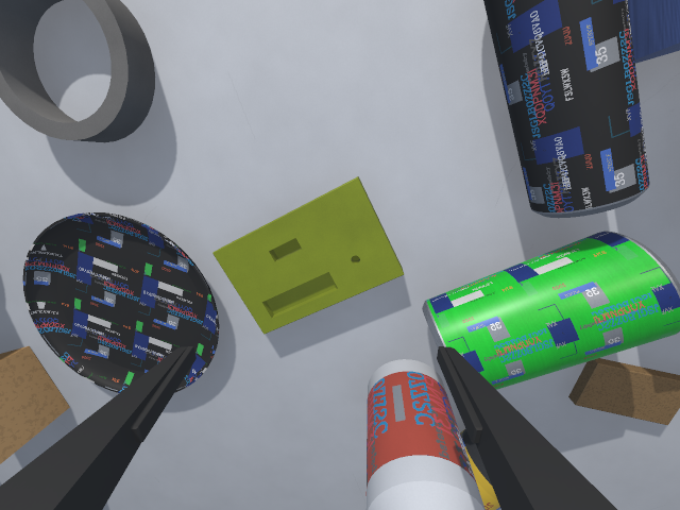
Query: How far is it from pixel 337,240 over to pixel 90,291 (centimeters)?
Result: 21.7 cm
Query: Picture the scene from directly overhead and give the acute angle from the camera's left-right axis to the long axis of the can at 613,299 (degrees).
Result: 27°
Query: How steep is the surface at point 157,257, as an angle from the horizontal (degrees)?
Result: 0°
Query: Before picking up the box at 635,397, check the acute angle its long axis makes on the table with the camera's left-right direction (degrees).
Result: 11°
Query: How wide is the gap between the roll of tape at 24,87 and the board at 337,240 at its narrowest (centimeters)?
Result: 10.0 cm
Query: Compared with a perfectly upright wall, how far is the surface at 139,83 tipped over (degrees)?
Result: 0°
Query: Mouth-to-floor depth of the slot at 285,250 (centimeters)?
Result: 0.9 cm
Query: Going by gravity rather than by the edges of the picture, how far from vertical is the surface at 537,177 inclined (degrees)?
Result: 15°
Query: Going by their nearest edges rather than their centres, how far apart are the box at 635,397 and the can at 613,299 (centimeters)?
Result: 4.4 cm
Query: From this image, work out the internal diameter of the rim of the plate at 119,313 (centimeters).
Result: 16.2 cm
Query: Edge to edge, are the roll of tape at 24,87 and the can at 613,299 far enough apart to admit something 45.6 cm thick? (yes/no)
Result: no
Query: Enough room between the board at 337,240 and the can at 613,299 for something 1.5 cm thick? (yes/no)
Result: yes
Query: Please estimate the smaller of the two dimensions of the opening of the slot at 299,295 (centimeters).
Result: 1.5 cm
